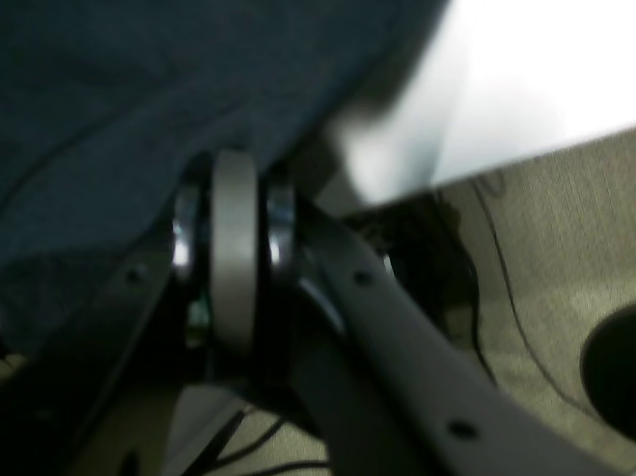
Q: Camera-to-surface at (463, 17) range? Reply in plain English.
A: That's 13.8 cm.
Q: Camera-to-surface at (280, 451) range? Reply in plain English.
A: That's 106.0 cm.
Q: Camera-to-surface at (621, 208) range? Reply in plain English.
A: That's 78.0 cm.
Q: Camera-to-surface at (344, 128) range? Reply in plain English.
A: That's 14.7 cm.
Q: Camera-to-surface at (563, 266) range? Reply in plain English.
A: That's 82.1 cm.
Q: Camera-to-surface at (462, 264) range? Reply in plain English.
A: That's 86.3 cm.
